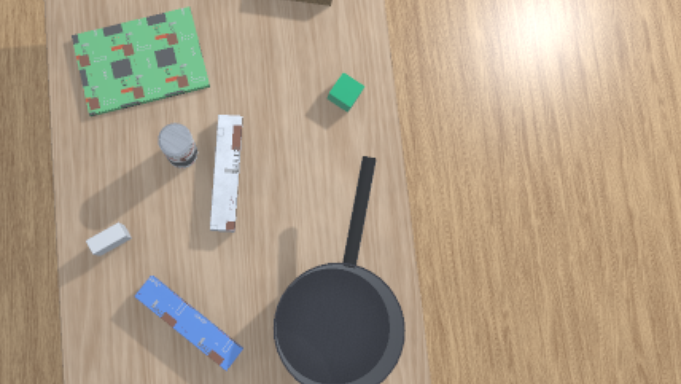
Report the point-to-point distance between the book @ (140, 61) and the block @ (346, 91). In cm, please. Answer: 36
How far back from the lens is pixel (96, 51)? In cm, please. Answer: 138
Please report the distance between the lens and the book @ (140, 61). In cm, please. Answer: 139
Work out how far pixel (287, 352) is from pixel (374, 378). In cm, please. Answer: 15
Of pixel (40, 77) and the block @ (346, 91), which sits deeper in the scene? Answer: pixel (40, 77)
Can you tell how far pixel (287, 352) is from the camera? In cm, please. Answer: 137
